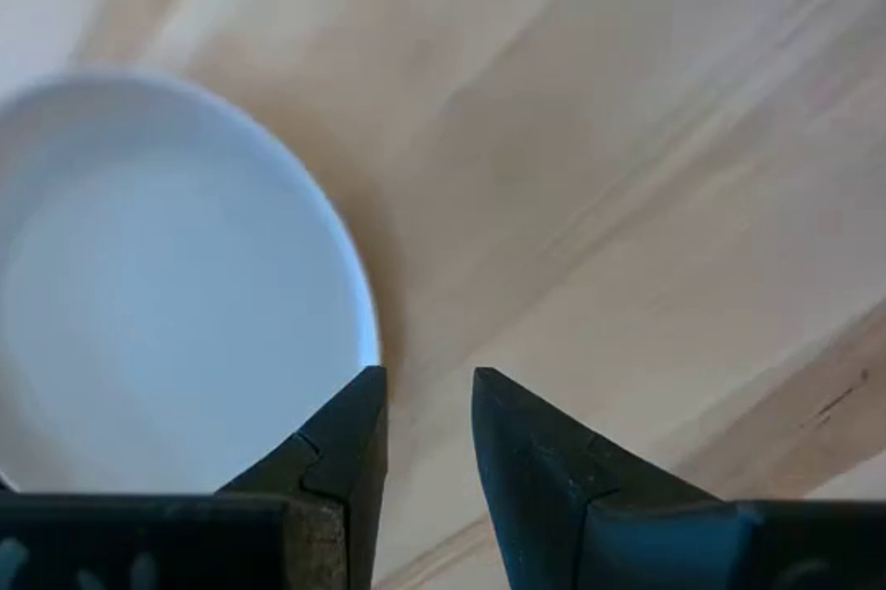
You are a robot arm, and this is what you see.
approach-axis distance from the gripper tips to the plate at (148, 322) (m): 0.102
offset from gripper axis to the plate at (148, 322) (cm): 10.8 left, then 2.7 down
